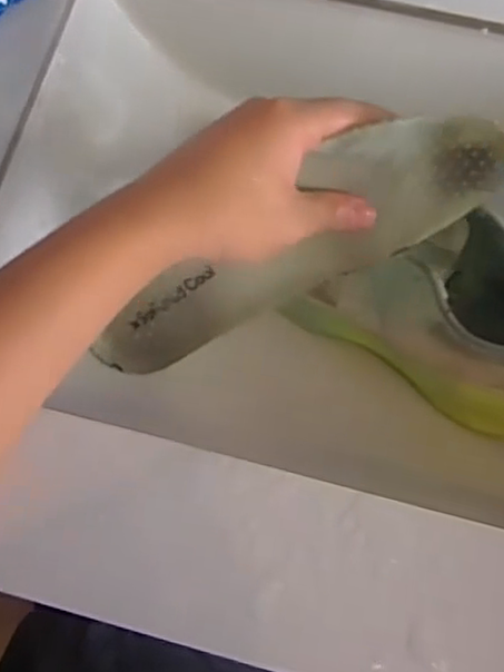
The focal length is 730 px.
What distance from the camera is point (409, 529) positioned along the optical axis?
0.361m

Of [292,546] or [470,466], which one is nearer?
[292,546]

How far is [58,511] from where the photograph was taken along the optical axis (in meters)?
0.357

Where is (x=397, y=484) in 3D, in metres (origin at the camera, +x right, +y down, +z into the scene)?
(0.102, 0.104, 0.519)

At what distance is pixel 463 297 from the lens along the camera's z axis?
0.488 meters

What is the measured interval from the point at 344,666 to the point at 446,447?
198 millimetres

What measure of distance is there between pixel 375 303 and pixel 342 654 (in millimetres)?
210

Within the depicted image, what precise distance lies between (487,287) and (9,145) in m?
0.312

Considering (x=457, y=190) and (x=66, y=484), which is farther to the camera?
(x=457, y=190)

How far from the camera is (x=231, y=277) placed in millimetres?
437

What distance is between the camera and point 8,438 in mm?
347

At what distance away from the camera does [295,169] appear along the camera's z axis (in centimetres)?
37.0

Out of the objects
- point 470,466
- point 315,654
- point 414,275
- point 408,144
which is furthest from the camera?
point 470,466

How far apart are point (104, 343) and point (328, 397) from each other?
16.5 centimetres

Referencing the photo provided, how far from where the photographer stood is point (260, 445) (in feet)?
1.758

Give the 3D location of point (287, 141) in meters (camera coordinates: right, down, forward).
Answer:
(0.017, -0.094, 0.355)

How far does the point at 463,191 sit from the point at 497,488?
0.672ft

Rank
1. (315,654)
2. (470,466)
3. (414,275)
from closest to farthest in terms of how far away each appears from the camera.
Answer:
(315,654), (414,275), (470,466)

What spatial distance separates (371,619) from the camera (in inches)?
13.72

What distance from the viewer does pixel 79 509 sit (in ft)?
1.178

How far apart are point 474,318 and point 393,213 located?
0.118 metres

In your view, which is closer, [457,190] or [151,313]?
[457,190]

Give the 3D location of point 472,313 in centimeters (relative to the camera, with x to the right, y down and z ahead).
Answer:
(14.5, -1.5, 48.9)
